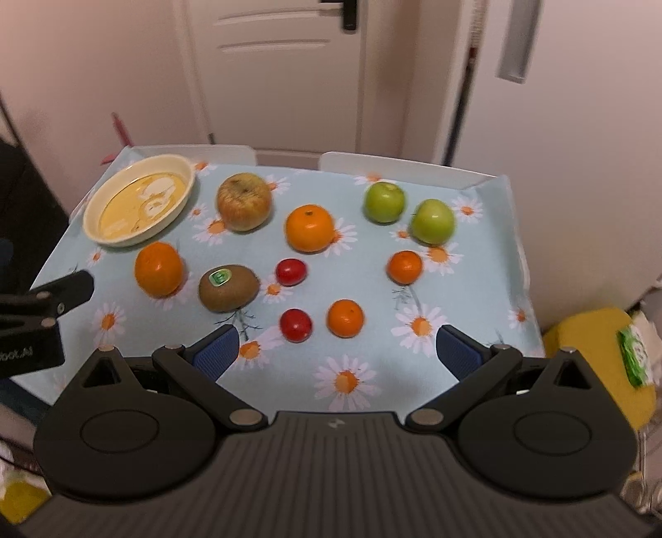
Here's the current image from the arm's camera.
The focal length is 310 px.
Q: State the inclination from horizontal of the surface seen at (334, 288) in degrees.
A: 0 deg.
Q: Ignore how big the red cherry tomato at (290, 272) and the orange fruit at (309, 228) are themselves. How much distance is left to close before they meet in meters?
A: 0.022 m.
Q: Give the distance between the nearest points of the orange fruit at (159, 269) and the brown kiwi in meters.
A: 0.036 m.
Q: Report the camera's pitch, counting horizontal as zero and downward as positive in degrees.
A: 54 deg.
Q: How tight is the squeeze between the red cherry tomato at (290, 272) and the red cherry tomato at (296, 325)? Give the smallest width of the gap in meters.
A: 0.038 m.
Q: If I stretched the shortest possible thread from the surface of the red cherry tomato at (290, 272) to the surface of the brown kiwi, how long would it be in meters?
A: 0.020 m.
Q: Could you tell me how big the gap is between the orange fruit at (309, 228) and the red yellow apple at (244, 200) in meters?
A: 0.029 m.
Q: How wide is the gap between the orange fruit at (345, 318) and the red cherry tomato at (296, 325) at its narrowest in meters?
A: 0.016 m.
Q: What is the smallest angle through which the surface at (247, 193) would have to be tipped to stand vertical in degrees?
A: 73 deg.
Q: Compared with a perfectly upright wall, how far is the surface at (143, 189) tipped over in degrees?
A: 88 deg.
